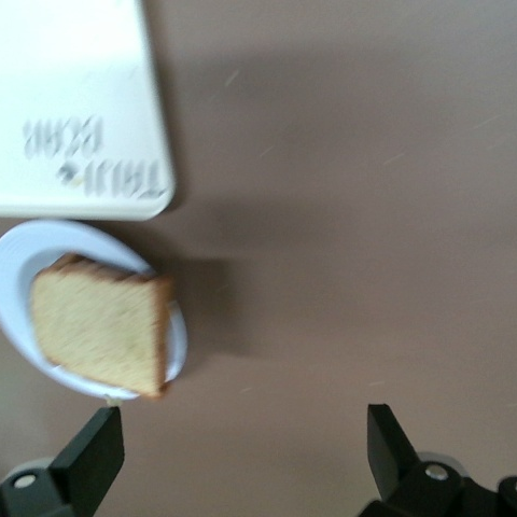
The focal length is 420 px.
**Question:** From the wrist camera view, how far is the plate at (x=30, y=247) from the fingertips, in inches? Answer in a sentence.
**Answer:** The plate at (x=30, y=247) is located 13.3 inches from the end effector's fingertips.

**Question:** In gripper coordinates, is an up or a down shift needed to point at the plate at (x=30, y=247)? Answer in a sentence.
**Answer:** For pointing at the plate at (x=30, y=247), the required vertical shift in the gripper's frame is up.

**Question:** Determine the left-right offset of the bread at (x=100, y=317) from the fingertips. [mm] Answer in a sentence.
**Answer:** I need to move sideways to line up with the bread at (x=100, y=317), and the move is 147 millimetres left.

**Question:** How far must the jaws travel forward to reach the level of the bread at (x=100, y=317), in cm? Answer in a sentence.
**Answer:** The forward offset of the bread at (x=100, y=317) from the gripper's fingertips along the gripper's axis is 22.0 centimetres.

